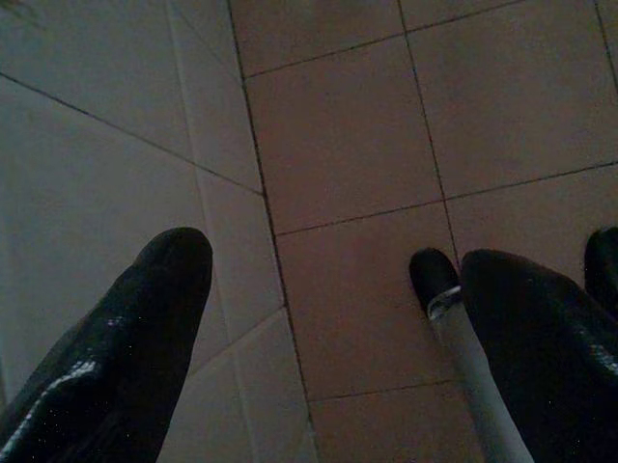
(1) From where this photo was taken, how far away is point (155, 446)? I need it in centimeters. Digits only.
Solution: 7.2
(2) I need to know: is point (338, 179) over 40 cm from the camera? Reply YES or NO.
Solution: YES
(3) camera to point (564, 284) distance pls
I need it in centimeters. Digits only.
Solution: 7.2
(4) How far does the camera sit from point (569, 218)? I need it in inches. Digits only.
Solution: 24.1
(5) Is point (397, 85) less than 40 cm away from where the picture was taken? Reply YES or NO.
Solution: NO
